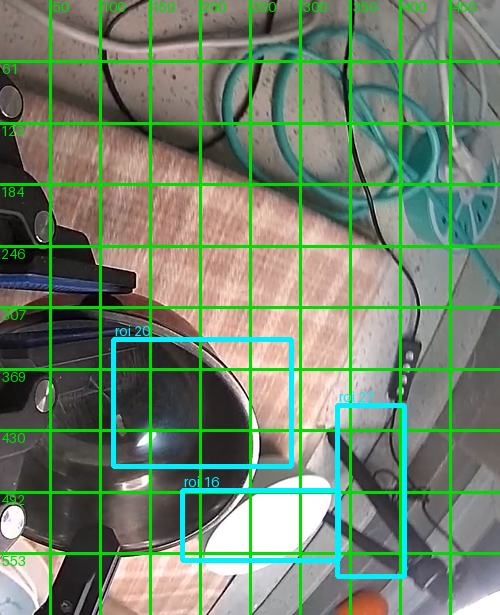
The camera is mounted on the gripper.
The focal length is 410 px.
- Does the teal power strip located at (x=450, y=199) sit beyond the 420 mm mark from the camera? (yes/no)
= No
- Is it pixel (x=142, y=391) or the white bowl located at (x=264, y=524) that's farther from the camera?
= white bowl located at (x=264, y=524)
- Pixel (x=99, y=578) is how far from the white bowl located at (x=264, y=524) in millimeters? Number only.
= 172
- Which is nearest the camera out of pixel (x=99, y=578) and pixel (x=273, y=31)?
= pixel (x=99, y=578)
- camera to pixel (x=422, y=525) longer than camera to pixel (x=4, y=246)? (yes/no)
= Yes
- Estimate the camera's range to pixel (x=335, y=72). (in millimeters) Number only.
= 244
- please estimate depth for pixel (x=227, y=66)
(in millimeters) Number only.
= 228
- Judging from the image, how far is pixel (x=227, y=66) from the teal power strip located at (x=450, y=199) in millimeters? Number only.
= 217
